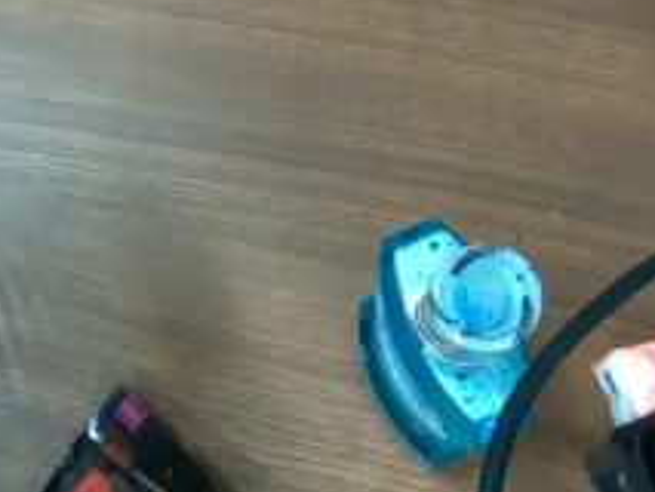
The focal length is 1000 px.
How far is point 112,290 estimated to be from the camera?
46.0 centimetres

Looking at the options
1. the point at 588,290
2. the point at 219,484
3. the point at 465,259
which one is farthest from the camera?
the point at 588,290

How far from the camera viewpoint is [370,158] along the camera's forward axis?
1.574 ft

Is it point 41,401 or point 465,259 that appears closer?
point 465,259

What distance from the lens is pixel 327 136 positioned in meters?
0.48

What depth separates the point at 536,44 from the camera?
19.57 inches

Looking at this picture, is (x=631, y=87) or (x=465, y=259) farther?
(x=631, y=87)

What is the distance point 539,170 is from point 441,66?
6.9 cm

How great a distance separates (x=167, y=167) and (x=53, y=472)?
0.500 ft

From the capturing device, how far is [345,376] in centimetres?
45.0

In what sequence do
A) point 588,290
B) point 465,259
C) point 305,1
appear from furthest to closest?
point 305,1 → point 588,290 → point 465,259

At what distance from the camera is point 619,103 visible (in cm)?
48.9

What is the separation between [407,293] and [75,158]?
0.22 m

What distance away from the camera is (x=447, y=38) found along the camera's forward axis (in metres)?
0.50

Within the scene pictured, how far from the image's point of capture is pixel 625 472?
0.33 meters

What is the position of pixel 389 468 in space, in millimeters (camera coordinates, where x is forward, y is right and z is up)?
(439, 26, -98)

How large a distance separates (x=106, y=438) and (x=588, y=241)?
0.775 feet

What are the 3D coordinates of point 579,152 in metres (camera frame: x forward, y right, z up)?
(0.482, 0.116, 0.043)

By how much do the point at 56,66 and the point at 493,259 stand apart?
29.0 cm

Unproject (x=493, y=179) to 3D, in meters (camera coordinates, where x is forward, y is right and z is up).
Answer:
(0.478, 0.076, 0.030)

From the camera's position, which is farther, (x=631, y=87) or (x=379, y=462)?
(x=631, y=87)

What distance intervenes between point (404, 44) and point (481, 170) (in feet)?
0.24

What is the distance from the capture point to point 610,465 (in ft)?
1.19
